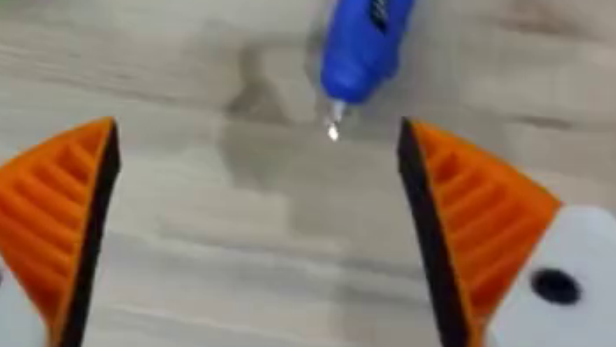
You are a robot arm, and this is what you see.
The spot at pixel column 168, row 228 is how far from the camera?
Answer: About 44.4 centimeters
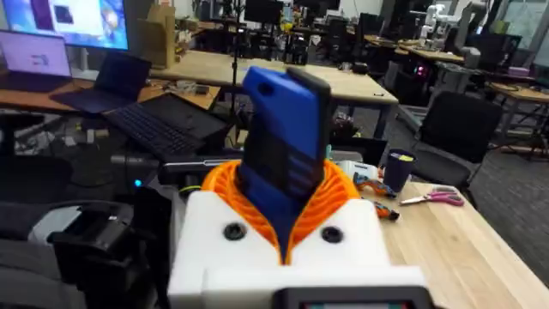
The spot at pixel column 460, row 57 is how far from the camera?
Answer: About 346.4 centimeters
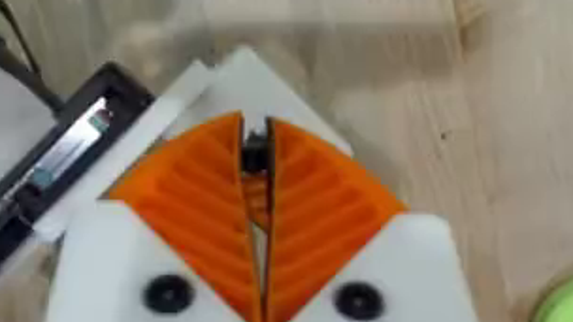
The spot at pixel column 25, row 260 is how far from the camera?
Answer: About 22.5 centimeters
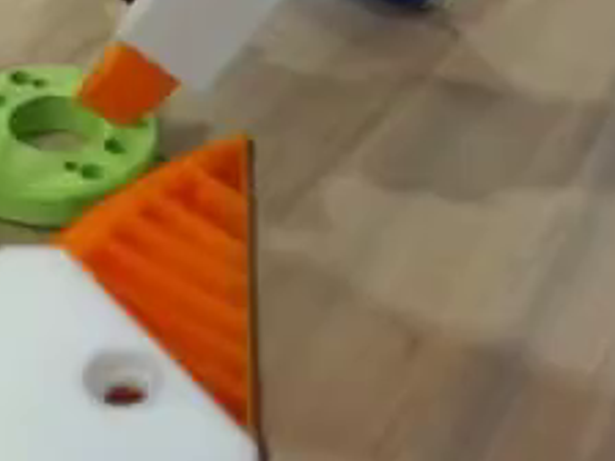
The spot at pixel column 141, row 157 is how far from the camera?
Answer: About 40.5 centimeters
